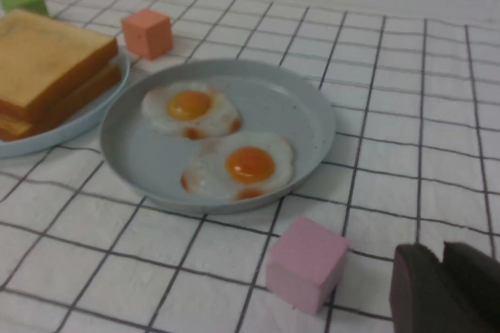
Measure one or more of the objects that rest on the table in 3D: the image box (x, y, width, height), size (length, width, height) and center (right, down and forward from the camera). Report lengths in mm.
1. pink cube: [266, 216, 84, 99]; [37, 36, 34]; [33, 60, 240] mm

